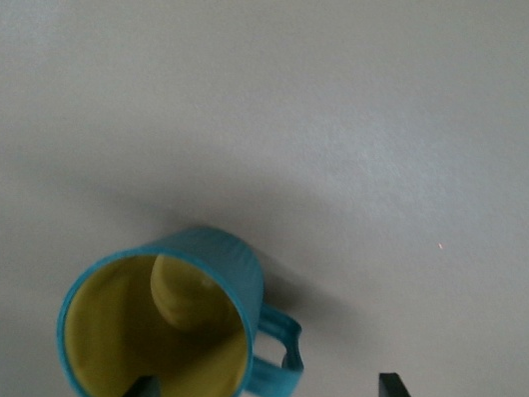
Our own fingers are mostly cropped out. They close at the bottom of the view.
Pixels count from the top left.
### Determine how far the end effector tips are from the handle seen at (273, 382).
roughly 36 millimetres

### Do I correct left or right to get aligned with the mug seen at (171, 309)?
left

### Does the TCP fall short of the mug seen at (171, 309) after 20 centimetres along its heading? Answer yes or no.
no

